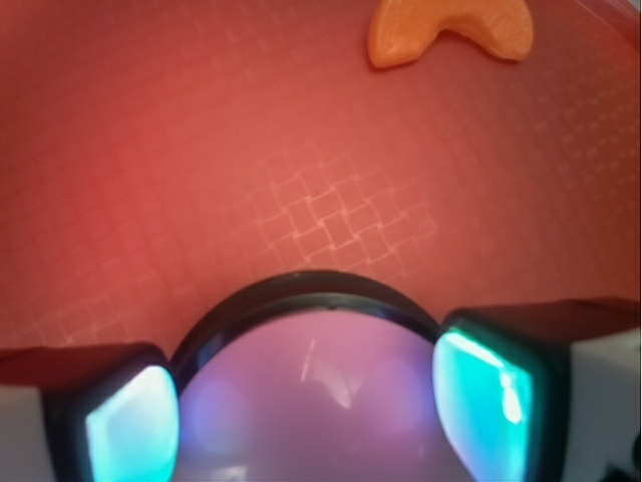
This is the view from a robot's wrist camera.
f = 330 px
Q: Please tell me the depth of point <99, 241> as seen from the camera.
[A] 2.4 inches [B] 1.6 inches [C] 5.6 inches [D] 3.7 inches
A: D
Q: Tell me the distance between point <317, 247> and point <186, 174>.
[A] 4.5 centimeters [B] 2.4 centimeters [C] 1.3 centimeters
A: A
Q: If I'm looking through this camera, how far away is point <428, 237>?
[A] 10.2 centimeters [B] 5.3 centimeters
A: A
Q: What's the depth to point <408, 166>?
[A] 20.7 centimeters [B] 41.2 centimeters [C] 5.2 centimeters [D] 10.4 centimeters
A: D
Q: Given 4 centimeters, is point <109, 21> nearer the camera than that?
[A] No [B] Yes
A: A
